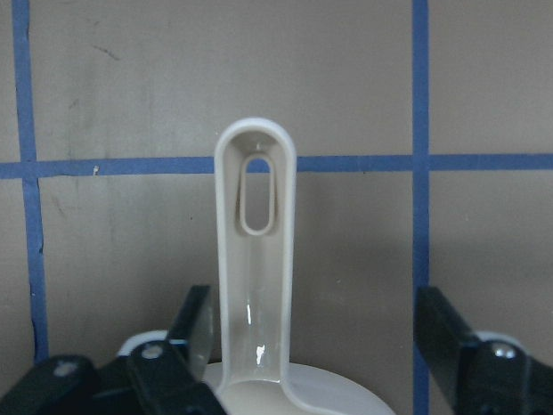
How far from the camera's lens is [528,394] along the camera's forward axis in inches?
3.59

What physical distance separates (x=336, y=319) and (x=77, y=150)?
7.32 inches

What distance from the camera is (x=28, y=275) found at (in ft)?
0.83

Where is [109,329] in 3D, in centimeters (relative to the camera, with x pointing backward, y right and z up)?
(-25.3, -10.2, -7.5)

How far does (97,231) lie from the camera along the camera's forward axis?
0.823 feet

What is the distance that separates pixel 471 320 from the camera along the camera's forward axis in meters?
0.24

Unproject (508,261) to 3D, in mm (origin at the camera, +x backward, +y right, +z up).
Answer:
(-244, 139, -32)

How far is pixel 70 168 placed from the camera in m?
0.25

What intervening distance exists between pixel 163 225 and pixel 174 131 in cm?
5.7

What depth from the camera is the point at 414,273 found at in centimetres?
24.6

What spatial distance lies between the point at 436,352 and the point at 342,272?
0.12 metres

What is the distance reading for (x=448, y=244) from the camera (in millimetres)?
245

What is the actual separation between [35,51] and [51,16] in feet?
0.07

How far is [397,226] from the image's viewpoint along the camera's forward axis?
245 millimetres

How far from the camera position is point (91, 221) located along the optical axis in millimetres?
251

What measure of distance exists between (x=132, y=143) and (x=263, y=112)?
0.265ft

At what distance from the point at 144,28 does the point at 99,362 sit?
205mm

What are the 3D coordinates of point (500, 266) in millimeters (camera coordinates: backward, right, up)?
(-244, 133, -35)
